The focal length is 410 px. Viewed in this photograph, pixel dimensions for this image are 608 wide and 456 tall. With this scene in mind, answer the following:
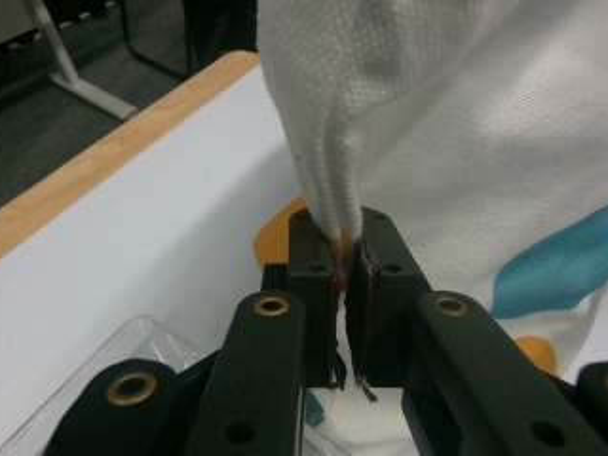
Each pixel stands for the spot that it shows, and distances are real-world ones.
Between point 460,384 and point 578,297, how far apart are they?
0.153 metres

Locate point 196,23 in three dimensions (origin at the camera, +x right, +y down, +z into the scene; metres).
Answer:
(-0.363, -0.692, 1.378)

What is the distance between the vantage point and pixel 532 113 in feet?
0.439

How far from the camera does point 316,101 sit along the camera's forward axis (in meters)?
0.080

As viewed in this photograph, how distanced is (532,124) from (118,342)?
27.4 centimetres

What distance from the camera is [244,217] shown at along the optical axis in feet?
1.150

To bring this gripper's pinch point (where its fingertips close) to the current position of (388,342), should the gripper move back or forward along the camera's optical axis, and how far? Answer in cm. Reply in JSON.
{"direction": "back", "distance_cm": 3.0}

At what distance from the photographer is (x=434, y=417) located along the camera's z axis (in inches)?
2.74

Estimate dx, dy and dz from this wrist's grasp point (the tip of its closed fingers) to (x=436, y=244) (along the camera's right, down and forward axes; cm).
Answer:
(3.8, -0.1, 3.5)

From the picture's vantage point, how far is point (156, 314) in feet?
0.966

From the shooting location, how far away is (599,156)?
147 mm

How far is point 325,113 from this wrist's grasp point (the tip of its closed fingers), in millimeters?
43

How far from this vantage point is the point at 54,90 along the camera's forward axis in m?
1.609

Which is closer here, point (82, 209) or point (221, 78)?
point (82, 209)

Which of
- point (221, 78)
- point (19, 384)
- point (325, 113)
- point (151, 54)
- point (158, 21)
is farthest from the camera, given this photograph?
point (158, 21)

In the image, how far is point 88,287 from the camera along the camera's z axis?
0.309m

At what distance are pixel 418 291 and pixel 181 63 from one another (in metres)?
1.859

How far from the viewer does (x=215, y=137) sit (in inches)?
16.54

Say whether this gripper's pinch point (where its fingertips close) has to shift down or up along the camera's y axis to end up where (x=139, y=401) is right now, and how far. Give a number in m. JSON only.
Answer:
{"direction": "down", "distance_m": 0.017}

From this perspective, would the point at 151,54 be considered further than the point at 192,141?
Yes

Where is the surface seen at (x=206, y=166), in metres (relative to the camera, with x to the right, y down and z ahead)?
(-0.094, -0.059, 0.394)

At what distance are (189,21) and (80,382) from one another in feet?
4.555

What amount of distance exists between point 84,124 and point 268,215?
1.393 m

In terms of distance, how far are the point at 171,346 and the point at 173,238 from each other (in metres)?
0.095

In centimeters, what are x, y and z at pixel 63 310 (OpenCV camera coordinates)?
(-17.6, 6.0, 29.6)

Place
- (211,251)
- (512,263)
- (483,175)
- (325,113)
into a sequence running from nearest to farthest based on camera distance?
(325,113) < (483,175) < (512,263) < (211,251)

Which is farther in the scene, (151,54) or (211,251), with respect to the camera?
(151,54)
